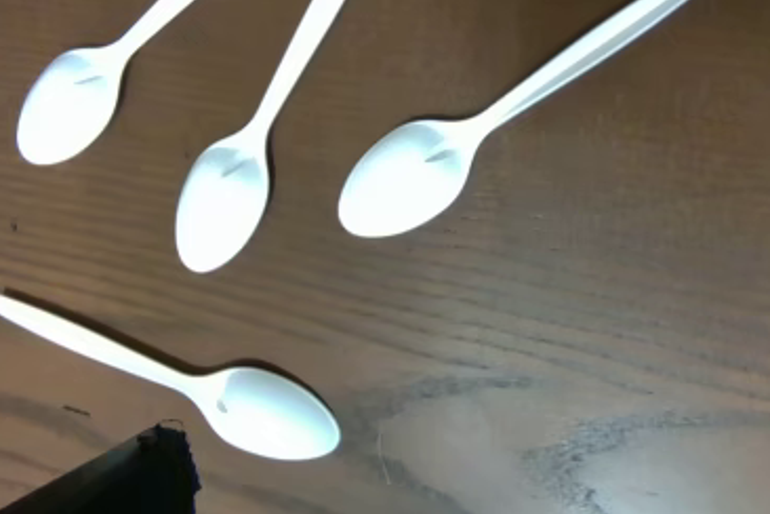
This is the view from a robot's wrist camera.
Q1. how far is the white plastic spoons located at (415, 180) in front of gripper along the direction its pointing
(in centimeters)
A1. approximately 18.1 centimetres

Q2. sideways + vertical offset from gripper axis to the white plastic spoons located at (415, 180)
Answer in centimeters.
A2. 2.7 centimetres to the left and 3.2 centimetres down

